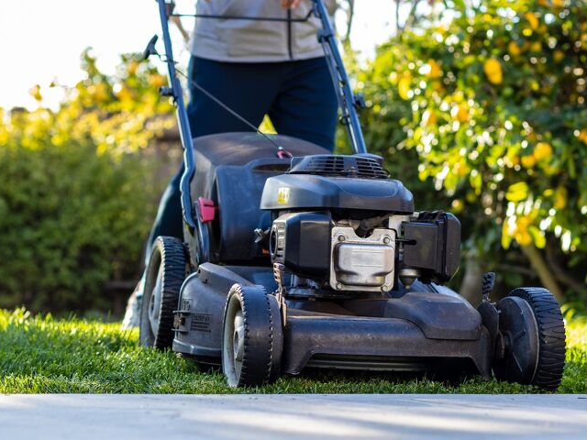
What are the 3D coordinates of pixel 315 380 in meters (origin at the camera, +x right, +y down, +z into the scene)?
(0.07, 0.47, 4.79)

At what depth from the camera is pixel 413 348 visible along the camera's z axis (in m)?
4.46

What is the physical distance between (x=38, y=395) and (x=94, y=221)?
923 centimetres

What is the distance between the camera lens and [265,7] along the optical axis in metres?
6.57

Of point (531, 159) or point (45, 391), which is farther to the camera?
point (531, 159)

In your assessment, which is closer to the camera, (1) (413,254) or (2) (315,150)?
(1) (413,254)

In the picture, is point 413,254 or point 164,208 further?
point 164,208

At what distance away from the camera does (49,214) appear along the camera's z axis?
13074 millimetres

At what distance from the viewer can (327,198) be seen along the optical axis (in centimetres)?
455

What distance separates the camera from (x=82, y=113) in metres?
19.1

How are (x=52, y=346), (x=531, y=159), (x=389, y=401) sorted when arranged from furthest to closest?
(x=531, y=159)
(x=52, y=346)
(x=389, y=401)

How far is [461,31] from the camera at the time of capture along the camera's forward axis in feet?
28.7

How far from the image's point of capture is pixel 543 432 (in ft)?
10.8

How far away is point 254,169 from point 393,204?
1.18m

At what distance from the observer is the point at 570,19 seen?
335 inches

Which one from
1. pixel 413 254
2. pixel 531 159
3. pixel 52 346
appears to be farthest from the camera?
pixel 531 159

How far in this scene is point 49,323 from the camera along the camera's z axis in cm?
699

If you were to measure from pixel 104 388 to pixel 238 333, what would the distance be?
391mm

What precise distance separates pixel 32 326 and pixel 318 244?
88.1 inches

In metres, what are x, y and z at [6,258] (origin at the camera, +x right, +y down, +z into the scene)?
(-2.22, 0.29, 12.81)

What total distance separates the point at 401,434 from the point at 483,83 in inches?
221

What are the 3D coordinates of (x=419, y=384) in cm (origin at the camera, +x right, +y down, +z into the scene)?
(35, 45, 457)

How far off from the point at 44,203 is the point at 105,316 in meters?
1.20
